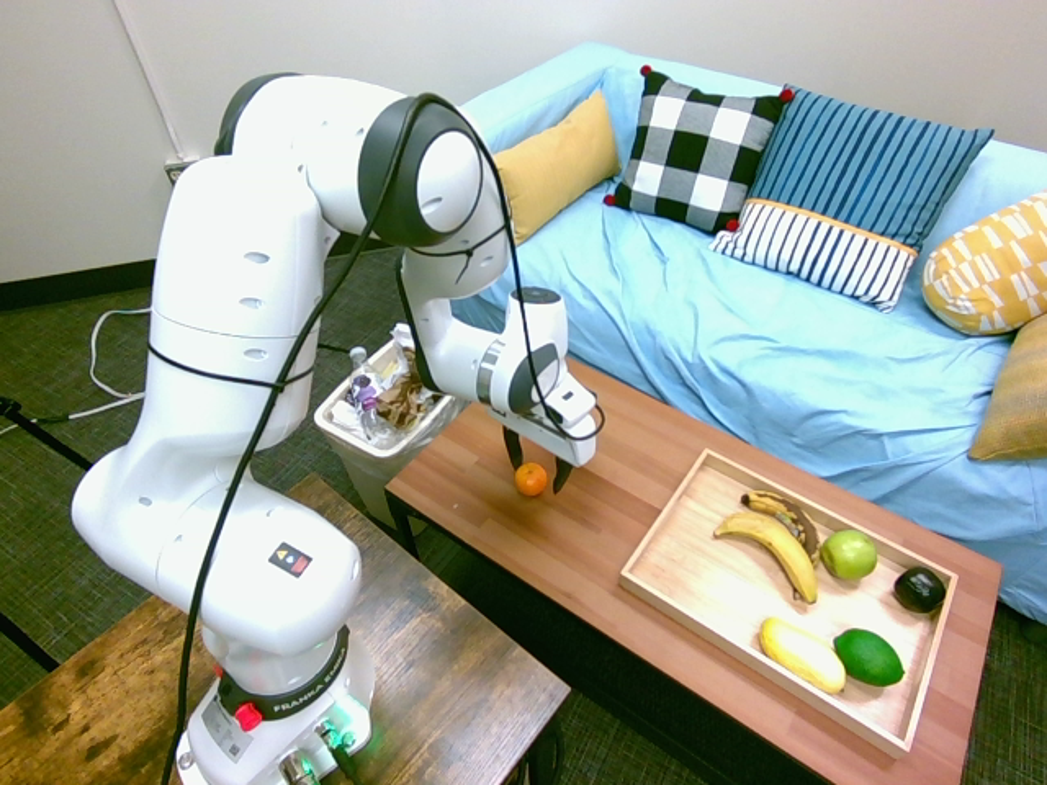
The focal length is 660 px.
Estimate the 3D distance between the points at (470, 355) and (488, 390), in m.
0.050
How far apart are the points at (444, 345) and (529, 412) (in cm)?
13.8
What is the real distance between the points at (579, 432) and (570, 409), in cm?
3.9
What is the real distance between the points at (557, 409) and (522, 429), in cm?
12.0
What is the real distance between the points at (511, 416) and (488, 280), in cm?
42.2
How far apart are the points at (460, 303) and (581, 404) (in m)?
0.319
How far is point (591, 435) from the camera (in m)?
0.967
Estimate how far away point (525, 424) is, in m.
1.023
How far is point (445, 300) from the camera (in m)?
0.690
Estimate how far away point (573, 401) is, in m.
0.944
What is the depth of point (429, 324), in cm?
77.9
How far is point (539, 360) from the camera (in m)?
0.831
